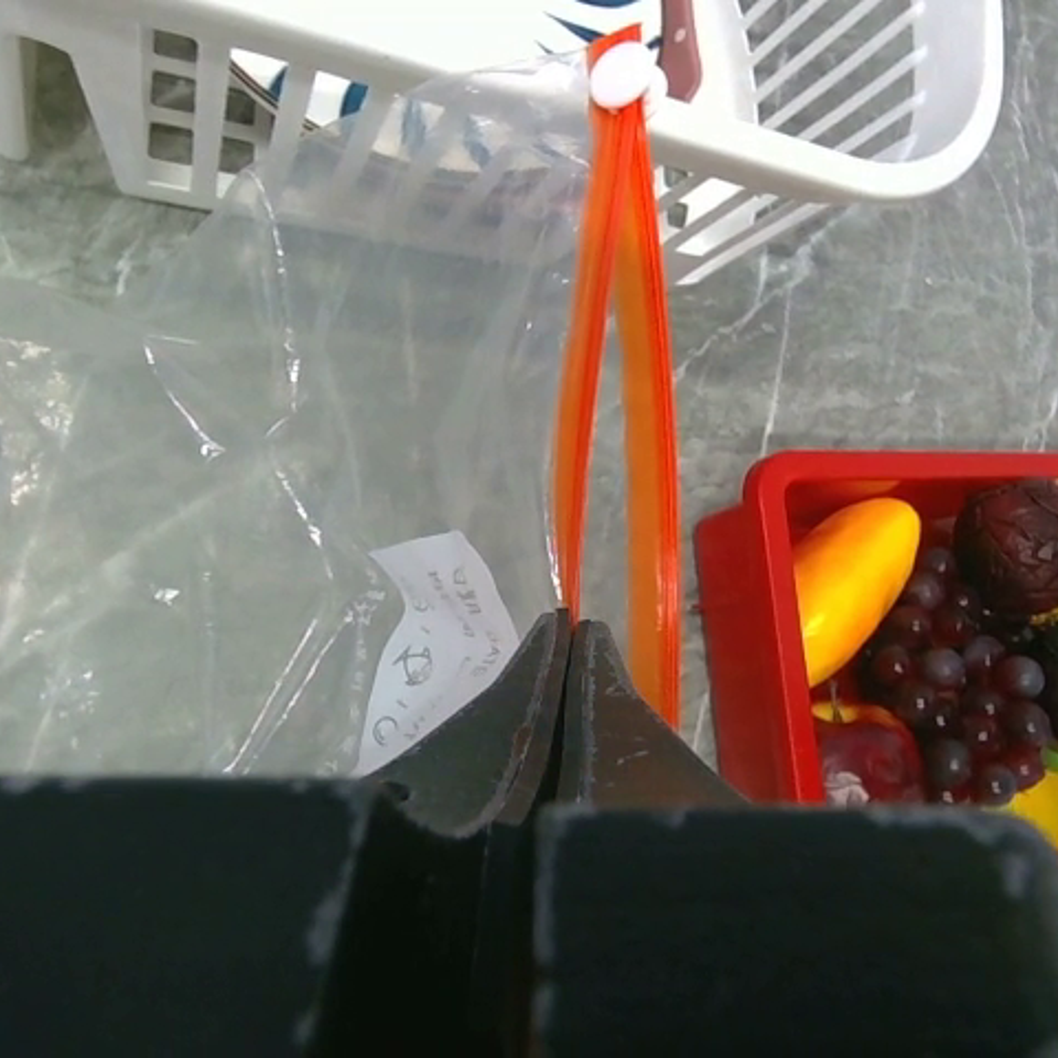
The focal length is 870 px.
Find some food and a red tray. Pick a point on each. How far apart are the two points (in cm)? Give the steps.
Food: pixel (851, 567), depth ≈ 38.9 cm
Red tray: pixel (770, 759), depth ≈ 37.0 cm
Gap across the image ≈ 9.1 cm
Depth gap = 38.9 - 37.0 = 1.9 cm
Distance = sqrt(gap across the image^2 + depth gap^2) = sqrt(9.1^2 + 1.9^2) = 9.3 cm
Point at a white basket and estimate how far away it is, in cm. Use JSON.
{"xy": [867, 100], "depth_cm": 38.3}
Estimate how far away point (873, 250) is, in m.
0.520
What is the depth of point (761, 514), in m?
0.350
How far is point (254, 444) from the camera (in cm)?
33.6
